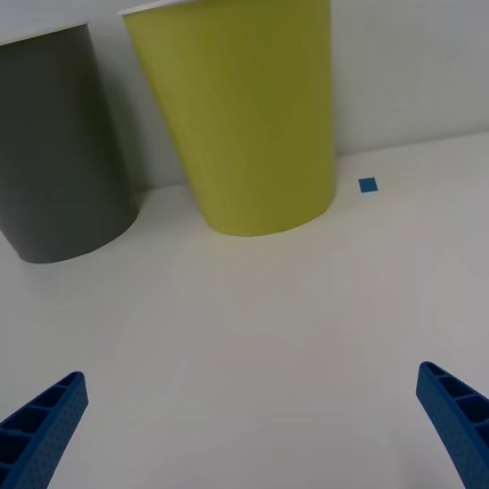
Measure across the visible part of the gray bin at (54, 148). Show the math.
Actual size: about 22.8 cm
Edges: (13, 41), (74, 256)
Size in the image = sqrt((74 - 13)^2 + (256 - 41)^2) = 223 px
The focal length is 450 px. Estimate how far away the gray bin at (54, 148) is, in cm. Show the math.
Distance from the camera = focal length * actual size / size in the image = 450 * 22.8 / 223 = 46.0 cm
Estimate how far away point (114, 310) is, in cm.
40.9
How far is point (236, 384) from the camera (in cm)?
30.5
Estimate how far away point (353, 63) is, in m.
0.54
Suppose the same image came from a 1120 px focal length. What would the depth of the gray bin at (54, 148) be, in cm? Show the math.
Distance from the camera = focal length * actual size / size in the image = 1120 * 22.8 / 223 = 114.5 cm
